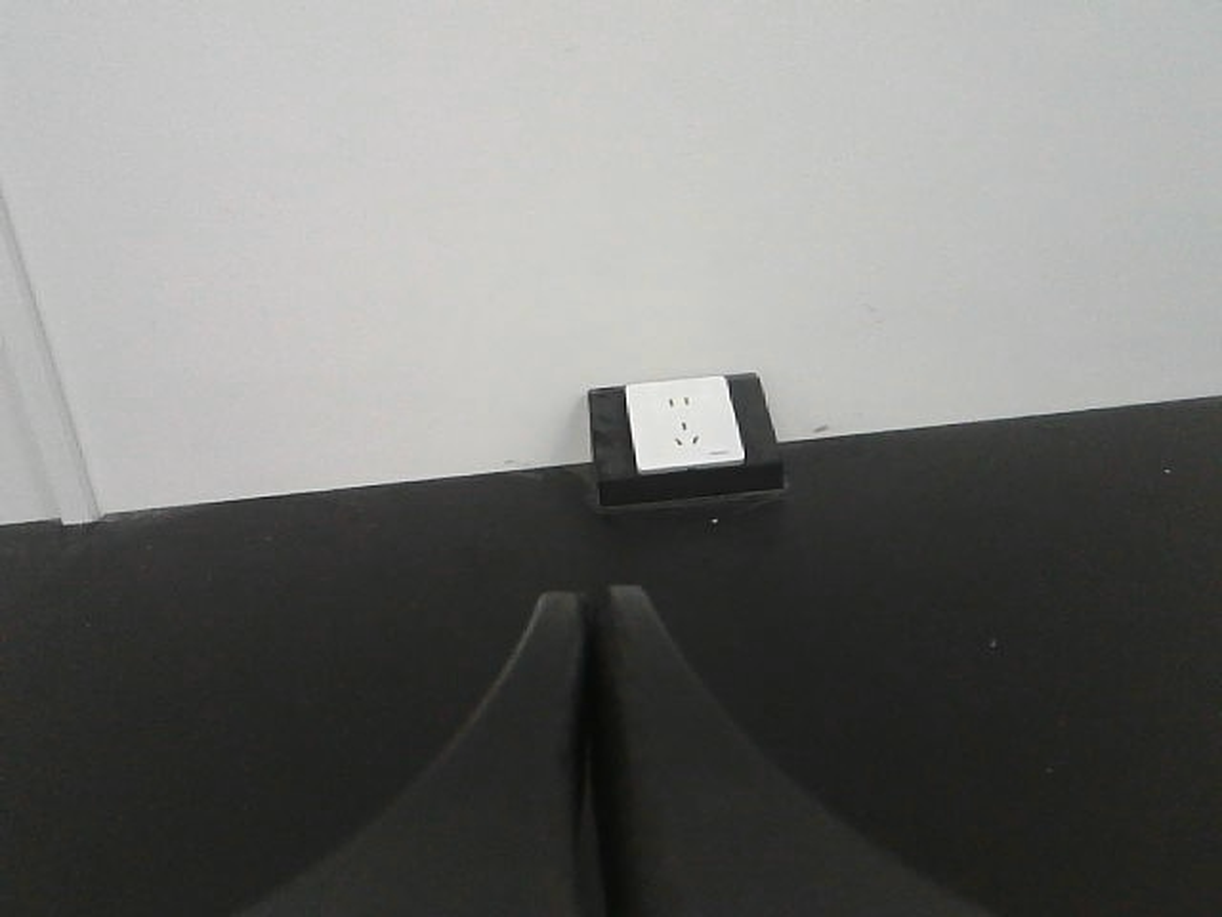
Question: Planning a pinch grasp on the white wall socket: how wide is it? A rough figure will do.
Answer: 9 centimeters.

